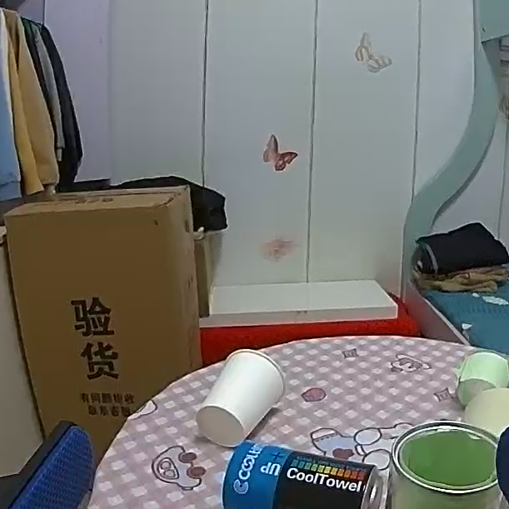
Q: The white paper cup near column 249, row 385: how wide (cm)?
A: Around 6.0 cm.
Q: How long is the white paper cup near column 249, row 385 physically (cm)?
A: Around 10.5 cm.
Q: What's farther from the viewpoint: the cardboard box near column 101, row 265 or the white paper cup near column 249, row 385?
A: The cardboard box.
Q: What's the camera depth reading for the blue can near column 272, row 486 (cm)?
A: Around 35.1 cm.
